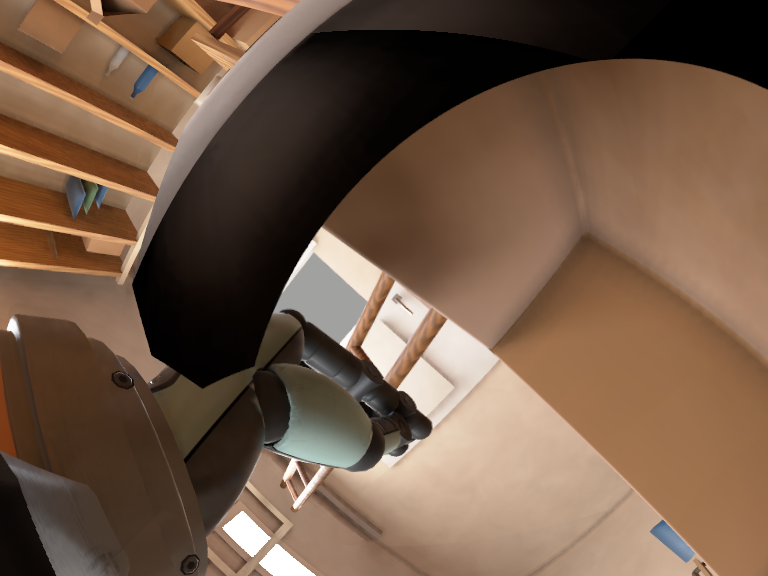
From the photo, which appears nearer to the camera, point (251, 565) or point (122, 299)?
point (251, 565)

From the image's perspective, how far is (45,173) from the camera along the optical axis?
1394 mm

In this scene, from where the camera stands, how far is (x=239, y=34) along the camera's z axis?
5.179 feet

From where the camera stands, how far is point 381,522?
2348 millimetres

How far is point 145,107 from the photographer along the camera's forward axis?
6.021 ft

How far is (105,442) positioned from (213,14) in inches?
117.31

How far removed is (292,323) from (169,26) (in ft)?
9.199

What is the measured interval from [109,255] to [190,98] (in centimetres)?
152.6

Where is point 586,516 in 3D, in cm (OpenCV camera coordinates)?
(172.8, 195.0, 195.1)

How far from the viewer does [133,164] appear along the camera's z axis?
209.5 centimetres

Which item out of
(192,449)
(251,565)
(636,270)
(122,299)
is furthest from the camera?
(122,299)

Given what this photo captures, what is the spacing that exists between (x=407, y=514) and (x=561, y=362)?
275.4 centimetres

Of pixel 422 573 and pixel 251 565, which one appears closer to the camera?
pixel 251 565

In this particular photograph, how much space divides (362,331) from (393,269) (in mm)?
1043

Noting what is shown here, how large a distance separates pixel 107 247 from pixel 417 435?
295.3 centimetres

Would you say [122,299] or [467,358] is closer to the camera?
[467,358]

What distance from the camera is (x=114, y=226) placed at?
1992 mm

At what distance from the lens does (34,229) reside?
148.4 centimetres

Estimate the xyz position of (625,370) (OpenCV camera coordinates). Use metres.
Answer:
(0.198, 0.068, 0.214)

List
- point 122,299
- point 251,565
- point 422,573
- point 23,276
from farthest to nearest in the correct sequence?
1. point 122,299
2. point 422,573
3. point 23,276
4. point 251,565

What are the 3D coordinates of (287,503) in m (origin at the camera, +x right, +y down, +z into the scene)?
(-0.766, 1.711, 2.148)

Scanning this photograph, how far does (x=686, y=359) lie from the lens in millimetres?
182

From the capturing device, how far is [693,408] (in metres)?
0.163
